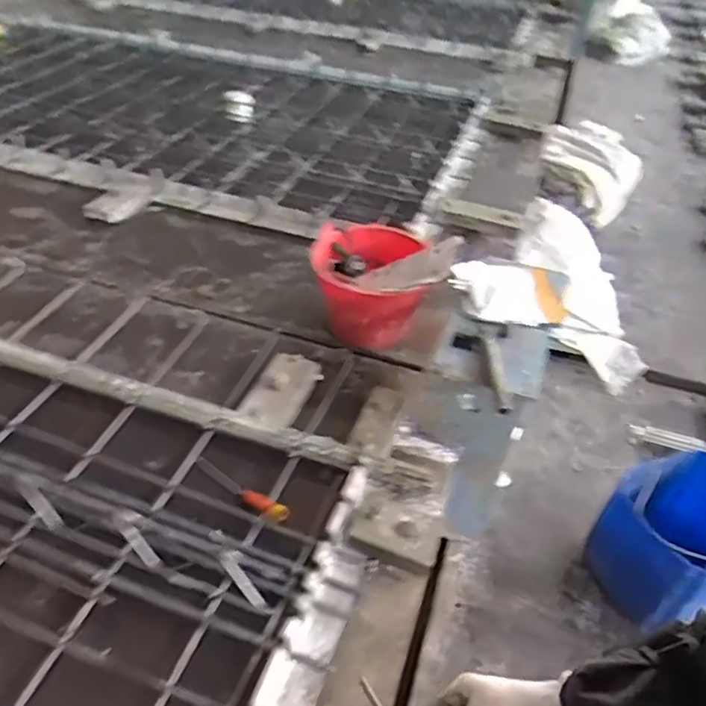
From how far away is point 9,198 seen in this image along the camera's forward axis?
6.854 ft

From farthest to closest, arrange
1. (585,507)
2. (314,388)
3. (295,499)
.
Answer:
(585,507), (314,388), (295,499)

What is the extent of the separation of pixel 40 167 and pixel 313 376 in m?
1.534

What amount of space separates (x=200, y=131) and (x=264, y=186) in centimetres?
35.3

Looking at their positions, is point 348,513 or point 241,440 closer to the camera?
point 348,513

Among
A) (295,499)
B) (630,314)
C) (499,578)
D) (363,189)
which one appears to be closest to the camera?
(295,499)

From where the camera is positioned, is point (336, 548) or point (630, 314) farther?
point (630, 314)

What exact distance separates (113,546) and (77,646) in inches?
6.64

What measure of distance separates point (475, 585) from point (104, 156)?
1.995 m

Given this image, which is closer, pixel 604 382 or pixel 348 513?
pixel 348 513

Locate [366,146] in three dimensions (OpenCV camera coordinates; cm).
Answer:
(5.7, -90.8, 261.6)

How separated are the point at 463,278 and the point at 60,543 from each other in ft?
3.296

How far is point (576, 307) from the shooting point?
2399mm

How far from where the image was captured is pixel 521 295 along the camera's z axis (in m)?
1.445

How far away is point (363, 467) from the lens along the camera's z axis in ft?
3.817

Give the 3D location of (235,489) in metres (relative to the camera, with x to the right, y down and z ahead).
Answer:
(-0.237, 0.276, 1.197)

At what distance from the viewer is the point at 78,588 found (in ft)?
3.255

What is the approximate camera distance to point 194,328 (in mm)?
1554

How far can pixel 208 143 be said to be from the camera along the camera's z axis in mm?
2392

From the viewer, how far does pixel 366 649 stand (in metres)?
0.972

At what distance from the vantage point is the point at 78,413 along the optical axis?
1312mm

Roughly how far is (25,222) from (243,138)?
950 mm

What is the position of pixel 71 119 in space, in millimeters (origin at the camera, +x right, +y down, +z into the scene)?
(-1160, -963, 2447)
